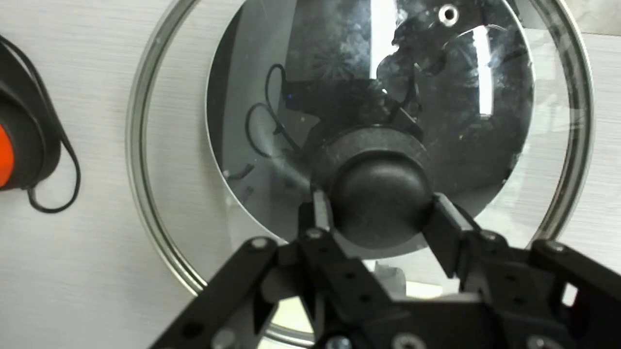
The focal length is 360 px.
<question>For my depth test, please say which of the point at <8, 122> and the point at <467, 280> is the farther object.</question>
<answer>The point at <8, 122></answer>
<question>How far into the scene is the point at <212, 49>, counting from the camera (centimeters)?</question>
<answer>Approximately 37.1 cm</answer>
<question>Estimate the distance from the camera to the point at <79, 39>. Use centimeters.</question>
<answer>Approximately 38.3 cm</answer>
<question>Distance from the point at <79, 39> to the point at <120, 280> (centimeters)?</question>
<answer>Approximately 30.6 cm</answer>
<question>If I drew a straight line from the point at <212, 49> to the point at <374, 316>, how long would it be (centimeters)?</question>
<answer>Approximately 35.2 cm</answer>
<question>What's the length of the vector from the point at <8, 122> to the point at <467, 280> (centimeters)?</question>
<answer>Approximately 46.5 cm</answer>
<question>Which of the point at <374, 316> and the point at <545, 280> is the camera farther from?</question>
<answer>The point at <545, 280></answer>
<question>Estimate depth: the point at <120, 280>. Use centimeters.</question>
<answer>Approximately 48.3 cm</answer>
